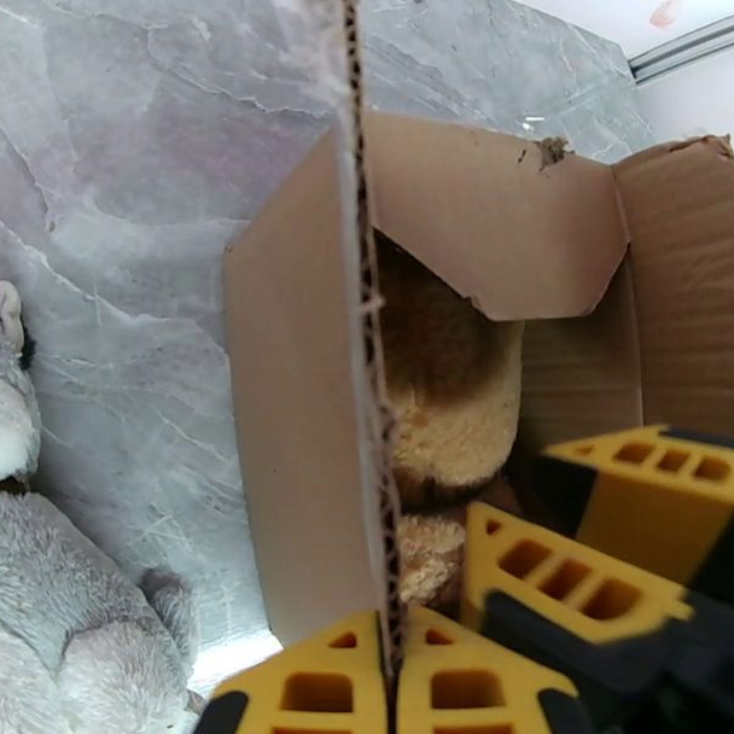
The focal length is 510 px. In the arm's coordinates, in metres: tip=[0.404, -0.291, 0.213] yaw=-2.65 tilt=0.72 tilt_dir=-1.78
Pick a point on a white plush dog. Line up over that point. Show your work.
White plush dog: pixel (44, 644)
Going straight down, the gripper lands at: (215, 481)
Offset right in the image: about -0.093 m
Offset up in the image: about -0.047 m
Image right, in the arm's axes = (cos(yaw), sin(yaw)) = (cos(-2.65), sin(-2.65)) = (-0.882, -0.472)
Image up, in the arm's axes = (-sin(yaw), cos(yaw)) = (0.472, -0.882)
Move = offset right * image right + offset up * image up = -0.093 * (-0.882, -0.472) + (-0.047) * (0.472, -0.882) = (0.060, 0.085) m
Goal = tip + move = (0.404, -0.291) + (0.060, 0.085) = (0.464, -0.206) m
Distance to move = sqrt(0.060^2 + 0.085^2) = 0.104 m
Lined up to begin with (within 0.02 m)? 0.104 >= 0.02, so no
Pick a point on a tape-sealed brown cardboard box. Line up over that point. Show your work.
Tape-sealed brown cardboard box: pixel (624, 261)
Going straight down, the gripper lands at: (215, 481)
Offset right in the image: about 0.134 m
Offset up in the image: about 0.105 m
Image right, in the arm's axes = (cos(yaw), sin(yaw)) = (cos(-2.65), sin(-2.65)) = (-0.882, -0.472)
Image up, in the arm's axes = (-sin(yaw), cos(yaw)) = (0.472, -0.882)
Move = offset right * image right + offset up * image up = 0.134 * (-0.882, -0.472) + 0.105 * (0.472, -0.882) = (-0.069, -0.156) m
Goal = tip + move = (0.404, -0.291) + (-0.069, -0.156) = (0.335, -0.447) m
Distance to move = sqrt((-0.069)^2 + (-0.156)^2) = 0.171 m
Lined up to begin with (within 0.02 m)? 0.171 >= 0.02, so no
